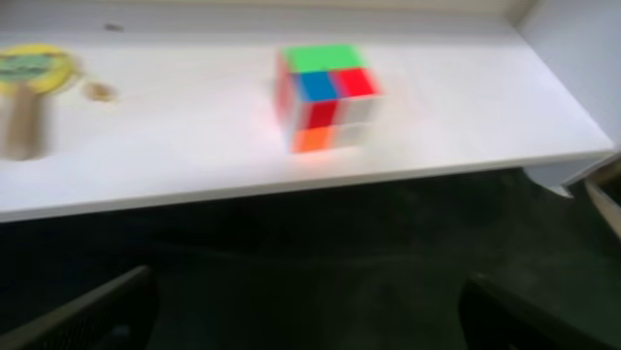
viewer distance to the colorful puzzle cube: 185 mm
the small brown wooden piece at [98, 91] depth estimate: 224 mm
